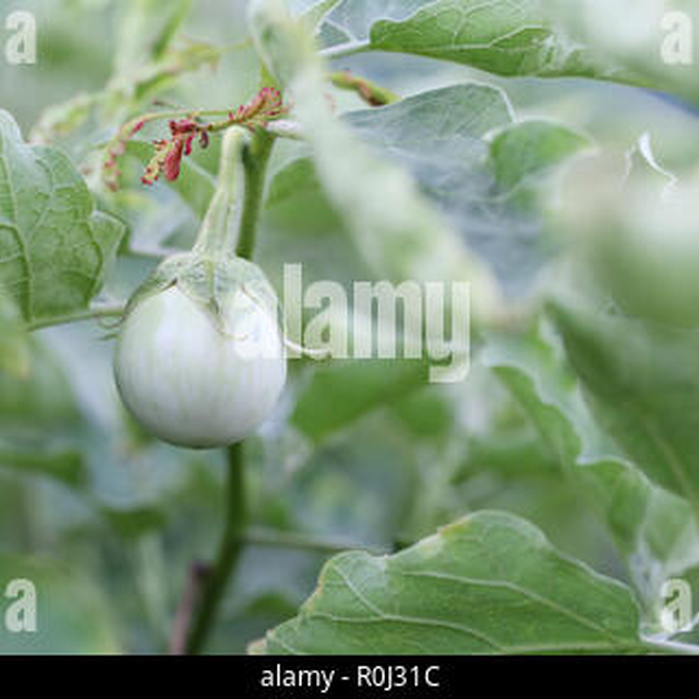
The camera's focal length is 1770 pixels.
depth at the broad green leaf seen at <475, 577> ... 17.9 in
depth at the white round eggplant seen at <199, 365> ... 17.4 in
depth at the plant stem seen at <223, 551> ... 22.3 in
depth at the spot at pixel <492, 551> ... 17.9 in
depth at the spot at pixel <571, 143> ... 15.6 in
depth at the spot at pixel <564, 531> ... 29.9 in
